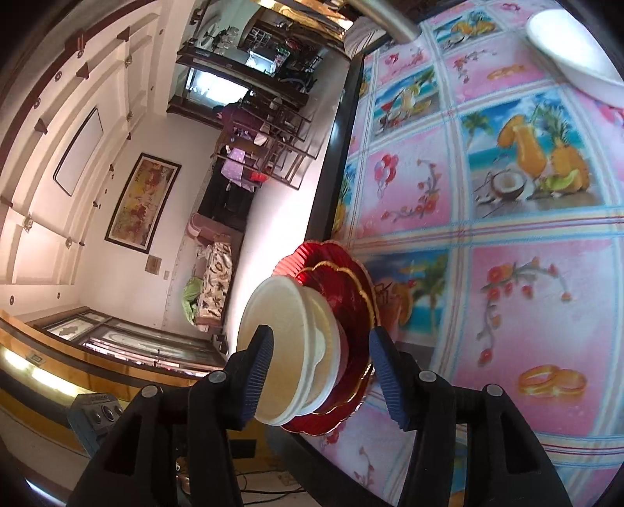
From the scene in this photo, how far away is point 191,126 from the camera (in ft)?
12.793

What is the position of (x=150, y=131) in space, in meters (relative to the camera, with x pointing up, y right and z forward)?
(2.796, -3.425, 3.396)

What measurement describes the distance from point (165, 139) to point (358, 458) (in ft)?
17.802

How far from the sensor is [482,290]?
0.476ft

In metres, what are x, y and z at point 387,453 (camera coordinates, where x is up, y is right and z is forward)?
(-0.156, 0.058, 0.152)

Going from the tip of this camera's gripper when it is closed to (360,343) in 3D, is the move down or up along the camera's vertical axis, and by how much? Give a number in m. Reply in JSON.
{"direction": "down", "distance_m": 0.029}

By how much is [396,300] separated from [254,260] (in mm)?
2827

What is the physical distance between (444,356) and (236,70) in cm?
442.2

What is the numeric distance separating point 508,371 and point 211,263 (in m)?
3.735

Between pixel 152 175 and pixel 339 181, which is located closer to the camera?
pixel 339 181

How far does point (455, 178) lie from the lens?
0.184m

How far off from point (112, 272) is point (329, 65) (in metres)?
5.335

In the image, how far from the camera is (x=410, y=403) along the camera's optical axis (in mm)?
66

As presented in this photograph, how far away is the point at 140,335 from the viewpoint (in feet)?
10.263

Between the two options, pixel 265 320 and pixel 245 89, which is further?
pixel 245 89

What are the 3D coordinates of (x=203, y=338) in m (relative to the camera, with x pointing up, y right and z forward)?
(-1.291, -2.124, 3.949)

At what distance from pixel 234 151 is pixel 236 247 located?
5.151 feet

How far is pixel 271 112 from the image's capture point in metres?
2.582

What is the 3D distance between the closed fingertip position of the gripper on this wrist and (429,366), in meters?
0.100

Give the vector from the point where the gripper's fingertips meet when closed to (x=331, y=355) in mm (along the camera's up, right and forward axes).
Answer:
(-30, 9, 46)

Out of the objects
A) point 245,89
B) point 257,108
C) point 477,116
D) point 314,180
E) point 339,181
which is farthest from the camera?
point 245,89

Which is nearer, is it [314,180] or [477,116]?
[477,116]

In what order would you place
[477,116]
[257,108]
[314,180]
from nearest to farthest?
1. [477,116]
2. [314,180]
3. [257,108]

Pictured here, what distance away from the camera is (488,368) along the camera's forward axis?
0.403ft

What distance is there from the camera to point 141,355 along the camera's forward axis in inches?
92.60

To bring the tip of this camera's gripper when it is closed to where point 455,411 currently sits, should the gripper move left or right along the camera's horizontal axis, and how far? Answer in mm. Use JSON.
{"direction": "right", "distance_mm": 41}

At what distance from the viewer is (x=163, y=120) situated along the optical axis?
3534 mm
